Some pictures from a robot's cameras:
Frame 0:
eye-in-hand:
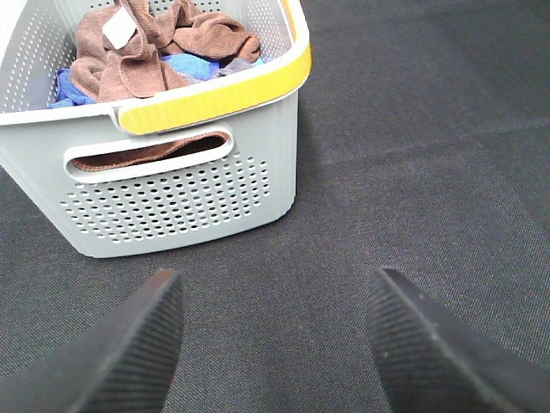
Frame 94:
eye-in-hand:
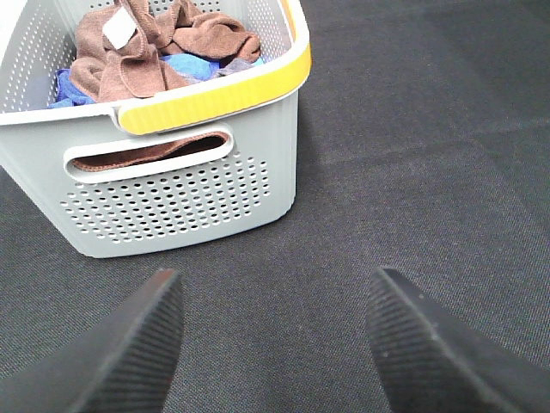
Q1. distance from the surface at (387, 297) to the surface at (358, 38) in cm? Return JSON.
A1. {"result_cm": 59.4}

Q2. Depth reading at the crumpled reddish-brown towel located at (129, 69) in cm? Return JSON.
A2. {"result_cm": 42.7}

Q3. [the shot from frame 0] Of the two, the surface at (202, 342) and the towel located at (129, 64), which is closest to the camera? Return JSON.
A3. {"result": "surface at (202, 342)"}

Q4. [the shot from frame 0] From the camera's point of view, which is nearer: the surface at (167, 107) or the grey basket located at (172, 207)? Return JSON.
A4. {"result": "surface at (167, 107)"}

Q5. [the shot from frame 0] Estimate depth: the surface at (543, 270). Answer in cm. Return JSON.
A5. {"result_cm": 37.9}

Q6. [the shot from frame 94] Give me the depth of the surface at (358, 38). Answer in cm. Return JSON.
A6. {"result_cm": 63.4}

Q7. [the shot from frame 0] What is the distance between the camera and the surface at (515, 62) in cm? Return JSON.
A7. {"result_cm": 57.0}

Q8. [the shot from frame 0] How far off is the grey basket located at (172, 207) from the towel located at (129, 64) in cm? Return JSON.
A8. {"result_cm": 16.5}

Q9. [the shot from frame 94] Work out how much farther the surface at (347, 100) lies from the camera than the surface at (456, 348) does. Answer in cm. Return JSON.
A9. {"result_cm": 46.8}

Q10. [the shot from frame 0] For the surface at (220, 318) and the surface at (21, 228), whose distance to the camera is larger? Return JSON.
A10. {"result": "surface at (21, 228)"}

